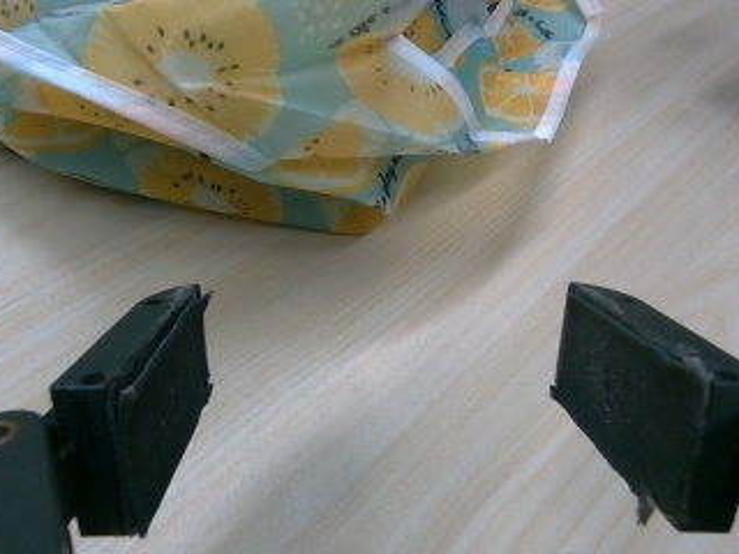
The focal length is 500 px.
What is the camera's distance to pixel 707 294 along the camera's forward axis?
19.5 centimetres

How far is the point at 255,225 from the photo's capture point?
0.189m

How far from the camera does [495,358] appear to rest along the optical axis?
0.167 metres

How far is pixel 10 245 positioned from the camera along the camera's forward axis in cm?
16.9

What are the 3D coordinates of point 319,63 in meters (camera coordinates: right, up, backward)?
(-0.013, 0.055, -0.127)

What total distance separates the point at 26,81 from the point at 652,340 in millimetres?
151

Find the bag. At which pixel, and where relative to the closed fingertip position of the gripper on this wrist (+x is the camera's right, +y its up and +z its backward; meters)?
(236, 105), offset (-0.036, 0.049, -0.007)

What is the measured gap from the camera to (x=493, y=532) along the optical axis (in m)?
0.135

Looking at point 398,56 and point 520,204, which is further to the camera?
point 520,204

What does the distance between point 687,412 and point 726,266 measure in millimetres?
172

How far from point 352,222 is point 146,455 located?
0.416 ft

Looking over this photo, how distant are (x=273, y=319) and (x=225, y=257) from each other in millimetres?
32

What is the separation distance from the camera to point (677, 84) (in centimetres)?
28.8

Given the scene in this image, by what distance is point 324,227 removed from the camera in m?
0.186

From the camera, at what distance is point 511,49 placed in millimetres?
240

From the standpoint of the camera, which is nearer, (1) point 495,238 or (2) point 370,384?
(2) point 370,384

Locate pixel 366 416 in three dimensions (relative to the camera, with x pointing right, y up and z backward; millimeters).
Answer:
(-1, -41, -149)

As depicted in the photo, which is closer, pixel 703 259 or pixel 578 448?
pixel 578 448
